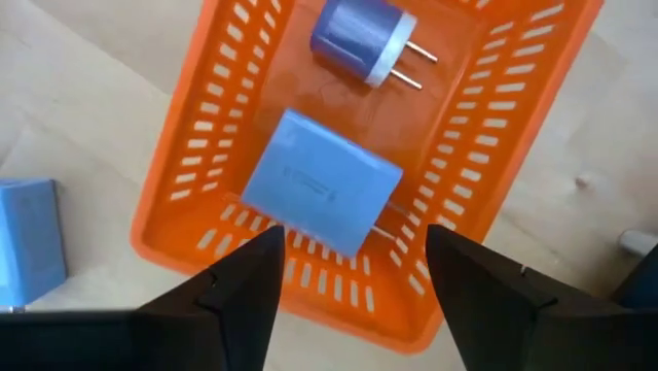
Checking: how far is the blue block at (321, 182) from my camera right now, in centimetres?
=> 12.8 cm
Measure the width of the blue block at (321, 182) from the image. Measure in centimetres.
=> 5.0 cm
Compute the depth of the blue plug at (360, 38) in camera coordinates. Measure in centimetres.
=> 12.2 cm
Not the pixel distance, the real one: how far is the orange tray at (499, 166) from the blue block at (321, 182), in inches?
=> 2.4 in
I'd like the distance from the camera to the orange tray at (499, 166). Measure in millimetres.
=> 109 mm
